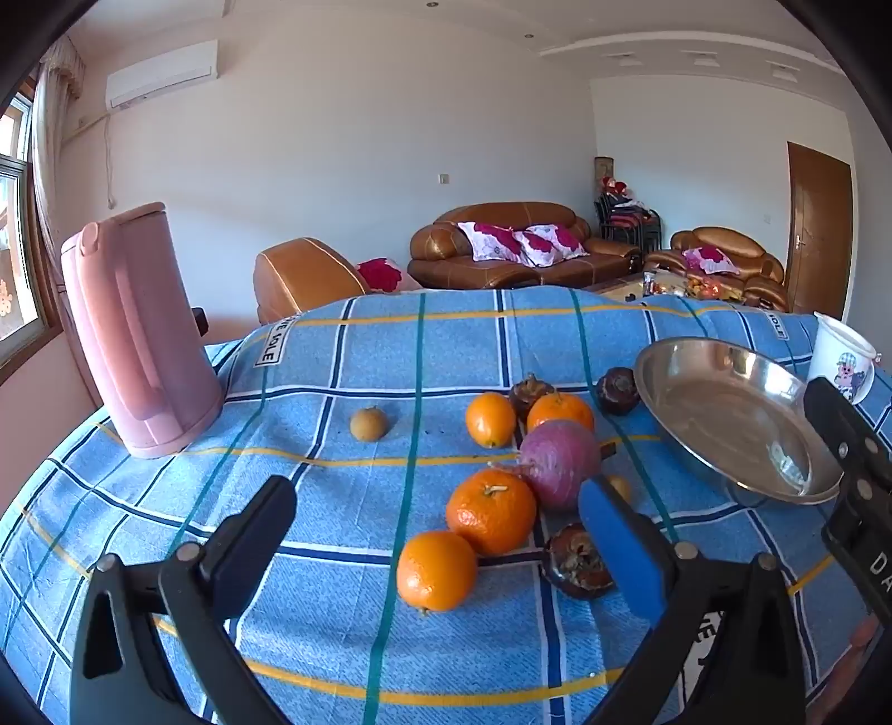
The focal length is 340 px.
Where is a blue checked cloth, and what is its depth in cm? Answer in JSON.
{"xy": [346, 558], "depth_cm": 16.7}
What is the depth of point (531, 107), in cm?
262.7
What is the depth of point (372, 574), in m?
0.159
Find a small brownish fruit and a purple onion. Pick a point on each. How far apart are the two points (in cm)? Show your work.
Small brownish fruit: pixel (368, 423), depth ≈ 25.2 cm
Purple onion: pixel (559, 464), depth ≈ 16.5 cm
Offset in the image plane ≈ 11.5 cm
Depth offset = 25.2 - 16.5 = 8.7 cm
Total distance = sqrt(offset in the image plane^2 + depth offset^2) = sqrt(11.5^2 + 8.7^2) = 14.4 cm
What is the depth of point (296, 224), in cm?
203.5
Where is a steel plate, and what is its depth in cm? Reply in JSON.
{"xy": [664, 371], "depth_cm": 27.1}
